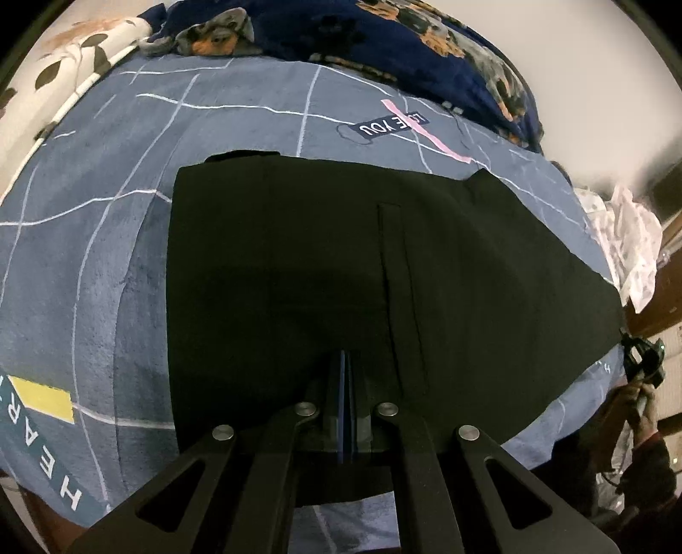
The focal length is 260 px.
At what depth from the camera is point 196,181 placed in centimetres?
11.0

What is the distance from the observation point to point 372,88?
27.2 centimetres

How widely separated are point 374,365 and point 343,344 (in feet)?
0.059

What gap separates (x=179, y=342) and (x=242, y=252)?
0.048 m

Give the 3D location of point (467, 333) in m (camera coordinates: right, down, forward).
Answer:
(0.073, 0.027, 0.140)

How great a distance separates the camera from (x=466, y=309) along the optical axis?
0.145 metres

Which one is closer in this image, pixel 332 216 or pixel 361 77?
pixel 332 216

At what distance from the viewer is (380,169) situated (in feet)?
0.511

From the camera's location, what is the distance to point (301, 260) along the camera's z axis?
4.65 inches

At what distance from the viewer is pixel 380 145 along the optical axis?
220 millimetres

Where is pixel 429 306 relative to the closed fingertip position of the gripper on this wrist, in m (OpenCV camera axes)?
(0.046, -0.025, 0.004)

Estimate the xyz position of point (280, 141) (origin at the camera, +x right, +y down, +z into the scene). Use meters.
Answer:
(-0.049, -0.116, 0.181)

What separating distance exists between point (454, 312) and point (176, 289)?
0.470 feet

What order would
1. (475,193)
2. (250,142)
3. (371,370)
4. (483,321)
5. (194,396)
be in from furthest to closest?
(475,193), (250,142), (483,321), (371,370), (194,396)

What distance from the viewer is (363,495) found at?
0.315 ft

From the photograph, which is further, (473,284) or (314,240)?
(473,284)

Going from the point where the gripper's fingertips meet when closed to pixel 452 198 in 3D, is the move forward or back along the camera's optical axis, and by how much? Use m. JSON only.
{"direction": "forward", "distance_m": 0.058}

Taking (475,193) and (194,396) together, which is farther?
(475,193)

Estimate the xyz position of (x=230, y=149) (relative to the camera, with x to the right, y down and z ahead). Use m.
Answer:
(-0.082, -0.102, 0.161)

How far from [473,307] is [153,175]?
0.736ft

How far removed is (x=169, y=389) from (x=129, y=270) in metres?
0.063

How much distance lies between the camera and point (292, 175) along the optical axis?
0.130 meters

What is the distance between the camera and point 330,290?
120mm

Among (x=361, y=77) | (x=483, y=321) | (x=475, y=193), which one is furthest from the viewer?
(x=361, y=77)

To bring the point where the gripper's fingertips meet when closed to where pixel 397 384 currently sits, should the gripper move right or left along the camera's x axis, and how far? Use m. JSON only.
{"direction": "right", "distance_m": 0.026}

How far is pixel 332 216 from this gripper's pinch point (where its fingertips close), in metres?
0.072

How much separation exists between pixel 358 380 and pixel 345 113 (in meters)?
0.251
